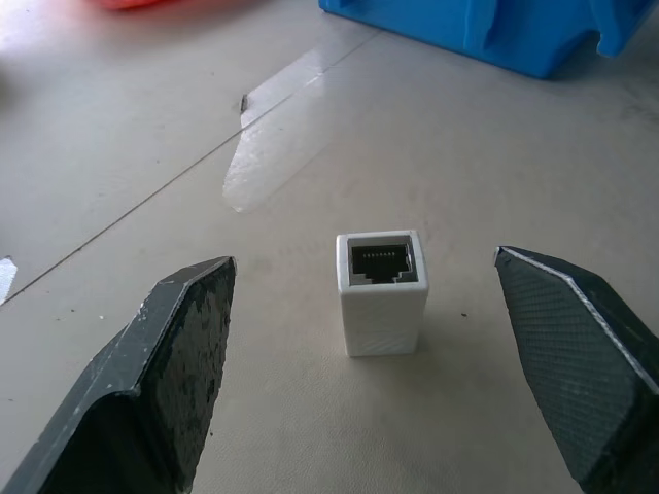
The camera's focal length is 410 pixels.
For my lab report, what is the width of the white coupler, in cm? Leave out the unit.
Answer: 2.0
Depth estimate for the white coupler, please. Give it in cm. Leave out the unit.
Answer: 9.7
